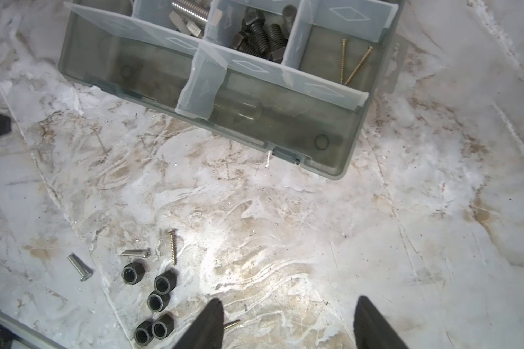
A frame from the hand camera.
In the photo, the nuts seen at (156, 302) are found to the left of the gripper.
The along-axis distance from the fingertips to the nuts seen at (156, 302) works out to 124 mm.
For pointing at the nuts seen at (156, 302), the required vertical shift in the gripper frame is down.
